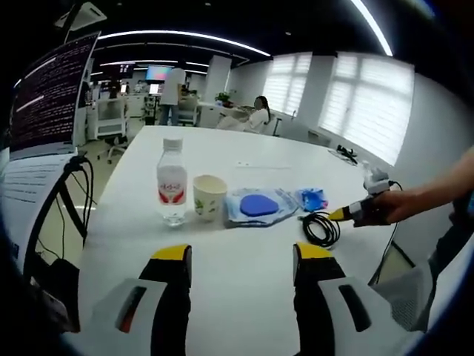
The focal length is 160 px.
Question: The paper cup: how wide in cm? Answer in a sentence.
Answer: I'd put it at 6.0 cm.

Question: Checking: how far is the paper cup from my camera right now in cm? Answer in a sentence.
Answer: The camera is 28.7 cm from the paper cup.

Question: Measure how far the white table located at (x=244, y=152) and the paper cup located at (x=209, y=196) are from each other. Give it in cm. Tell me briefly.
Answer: Straight line: 51.9 cm.

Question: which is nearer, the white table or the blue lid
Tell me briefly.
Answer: The blue lid, I think.

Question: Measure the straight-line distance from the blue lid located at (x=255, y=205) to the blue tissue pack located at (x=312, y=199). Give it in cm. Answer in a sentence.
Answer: It comes to 22.8 cm.

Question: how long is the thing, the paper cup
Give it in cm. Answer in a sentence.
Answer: I'd guess 9.9 cm.

